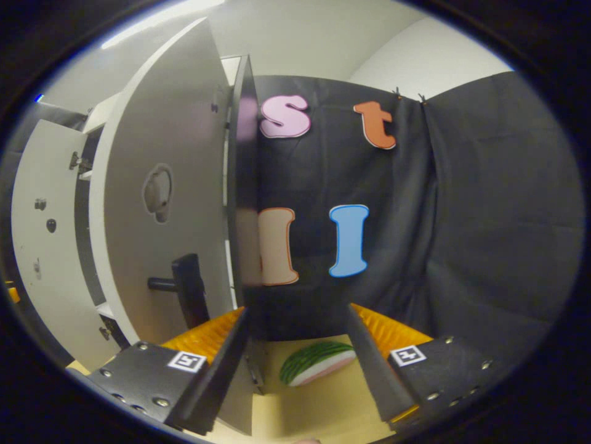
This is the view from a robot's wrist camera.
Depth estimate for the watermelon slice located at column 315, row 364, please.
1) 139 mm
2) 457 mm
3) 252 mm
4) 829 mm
2

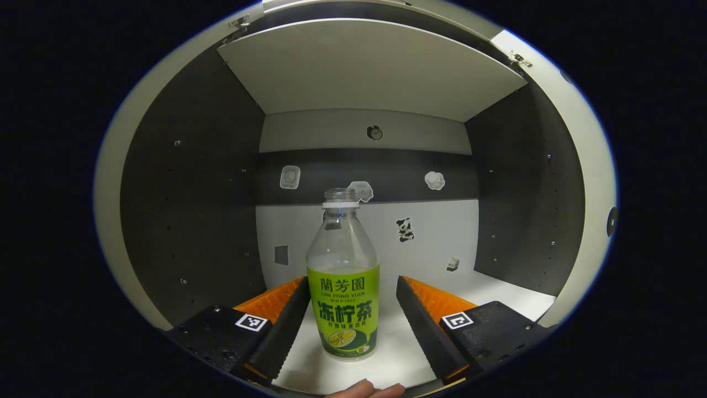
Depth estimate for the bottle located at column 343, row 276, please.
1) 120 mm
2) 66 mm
1

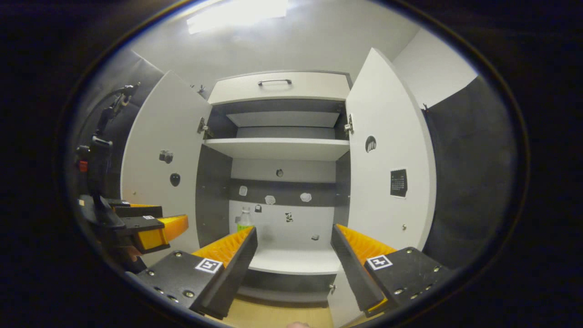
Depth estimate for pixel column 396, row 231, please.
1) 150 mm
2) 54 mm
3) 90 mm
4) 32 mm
1

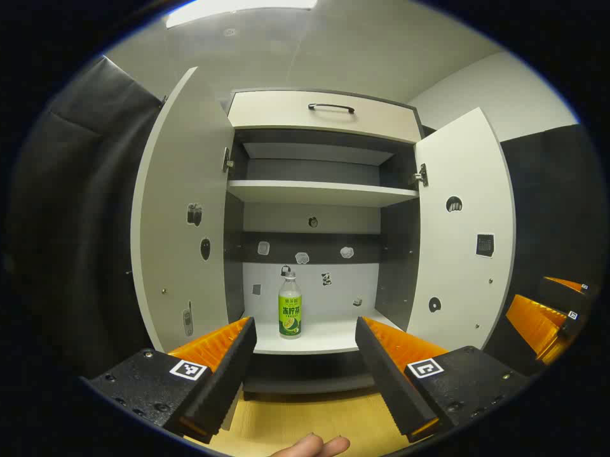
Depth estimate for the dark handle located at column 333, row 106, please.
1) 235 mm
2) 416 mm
2

